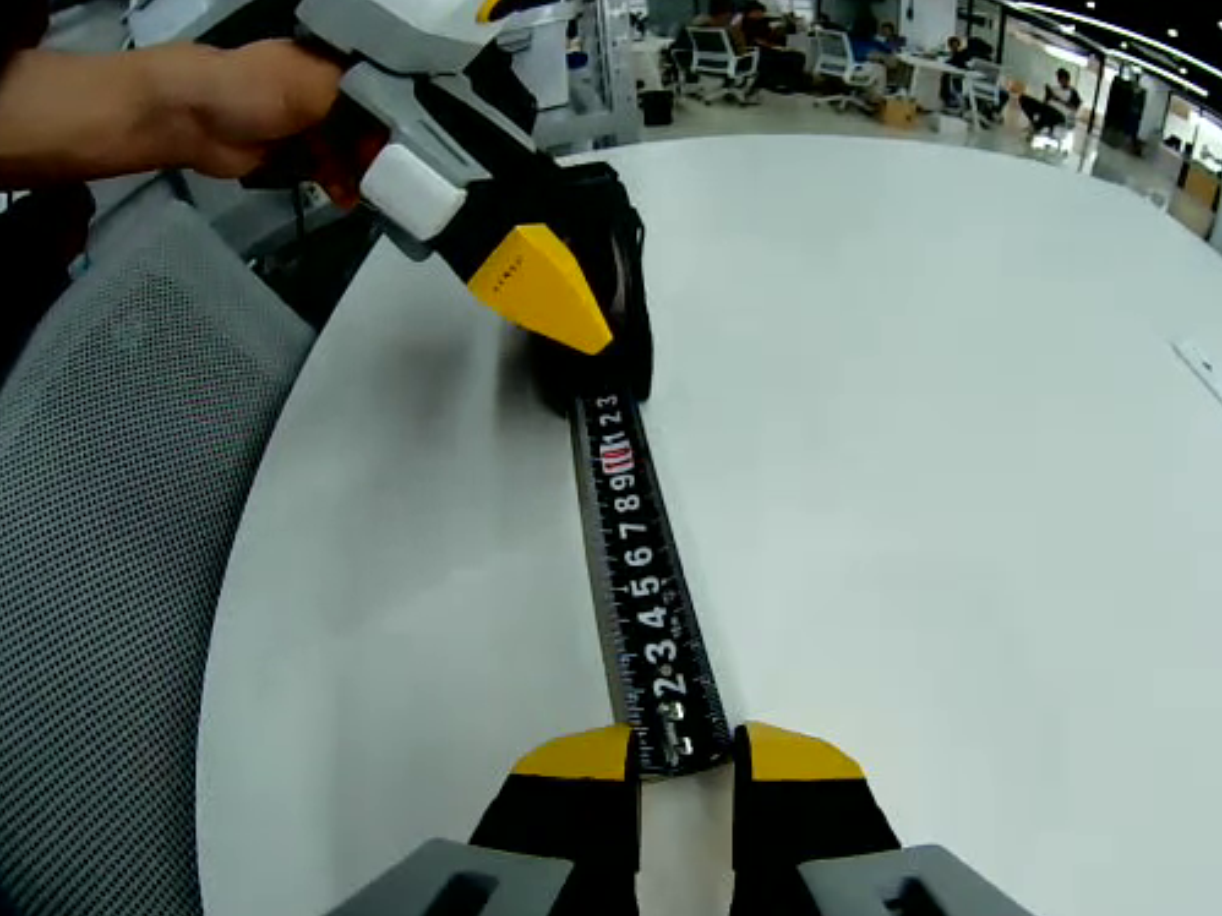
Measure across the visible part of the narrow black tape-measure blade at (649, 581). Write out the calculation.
Physical size ≈ 2.5 cm
Endpoints: (595, 597), (682, 572)
Apparent size = √((682 - 595)² + (597 - 572)²) = 91 px
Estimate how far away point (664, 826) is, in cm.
11.2
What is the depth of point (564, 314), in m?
0.157
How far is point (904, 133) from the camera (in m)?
3.172
